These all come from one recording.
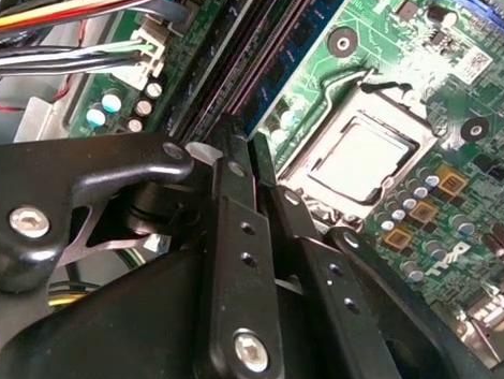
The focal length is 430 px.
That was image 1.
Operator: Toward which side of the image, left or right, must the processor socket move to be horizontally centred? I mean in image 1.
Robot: left
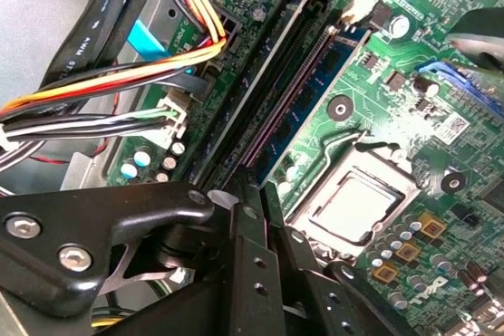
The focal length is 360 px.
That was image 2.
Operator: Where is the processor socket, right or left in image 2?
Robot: right
